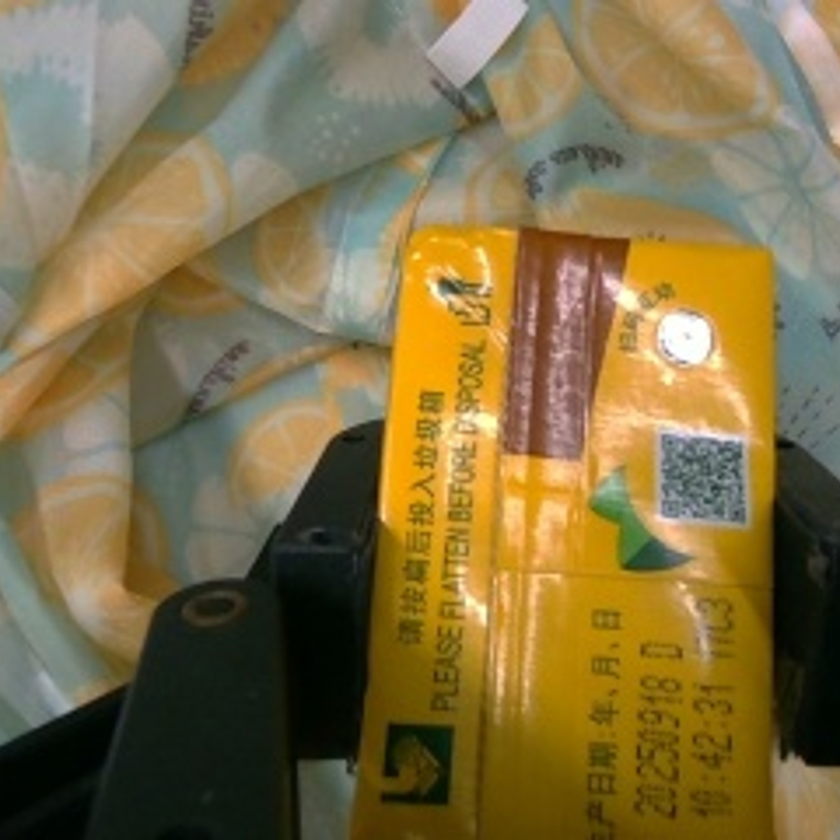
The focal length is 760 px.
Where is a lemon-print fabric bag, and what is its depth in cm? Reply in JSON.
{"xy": [68, 295], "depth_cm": 13.3}
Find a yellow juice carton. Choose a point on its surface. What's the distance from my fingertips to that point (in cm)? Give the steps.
Where the fingertips would meet: pixel (542, 464), depth ≈ 11.2 cm
Yellow juice carton: pixel (568, 701), depth ≈ 7.1 cm
Forward = object depth - fingertip depth = 7.1 - 11.2 = -4.1 cm
Right of the fingertips ≈ -0.1 cm
Down from the fingertips ≈ 2.0 cm
Straight-line distance = √(forward² + right² + down²) = √((-4.1)² + (-0.1)² + 2.0²) = 4.6 cm
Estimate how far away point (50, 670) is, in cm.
12.5
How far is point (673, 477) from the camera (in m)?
0.077
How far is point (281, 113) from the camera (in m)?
0.143
